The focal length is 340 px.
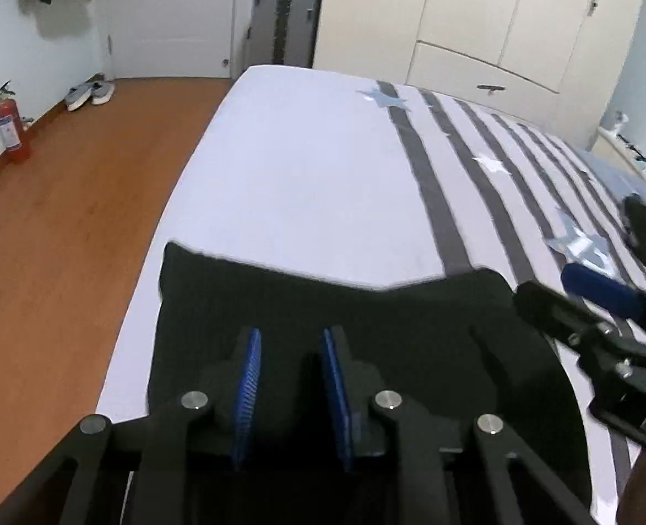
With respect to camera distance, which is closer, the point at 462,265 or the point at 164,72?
the point at 462,265

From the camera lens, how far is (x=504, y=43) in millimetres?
1074

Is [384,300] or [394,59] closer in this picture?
[384,300]

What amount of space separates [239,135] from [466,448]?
46.0cm

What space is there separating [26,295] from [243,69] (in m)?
1.609

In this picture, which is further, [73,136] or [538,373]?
[73,136]

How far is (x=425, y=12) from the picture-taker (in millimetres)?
1012

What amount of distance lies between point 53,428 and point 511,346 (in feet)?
2.840

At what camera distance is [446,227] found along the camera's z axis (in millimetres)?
389

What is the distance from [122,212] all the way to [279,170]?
83.1cm

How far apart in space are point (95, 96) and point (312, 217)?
1.834 metres

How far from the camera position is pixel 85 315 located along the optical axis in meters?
0.724

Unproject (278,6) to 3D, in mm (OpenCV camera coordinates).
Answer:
(-157, -1033, 1082)

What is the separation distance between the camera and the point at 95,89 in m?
1.423

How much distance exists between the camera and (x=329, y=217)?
1.189 ft

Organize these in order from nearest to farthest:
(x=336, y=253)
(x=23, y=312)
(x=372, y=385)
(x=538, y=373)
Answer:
(x=372, y=385) → (x=538, y=373) → (x=336, y=253) → (x=23, y=312)

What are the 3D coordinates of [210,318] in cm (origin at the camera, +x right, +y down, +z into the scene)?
(-6.1, 3.1, 17.5)

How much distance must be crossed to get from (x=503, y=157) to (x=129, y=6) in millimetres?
2029

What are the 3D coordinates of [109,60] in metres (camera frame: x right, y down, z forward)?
(-1.302, -1.248, 1.516)

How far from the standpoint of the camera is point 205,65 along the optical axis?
1.638 m

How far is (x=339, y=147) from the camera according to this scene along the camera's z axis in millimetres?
461

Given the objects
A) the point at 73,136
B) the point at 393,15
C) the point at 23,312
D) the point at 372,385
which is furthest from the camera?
the point at 73,136

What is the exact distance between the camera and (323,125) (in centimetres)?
49.8
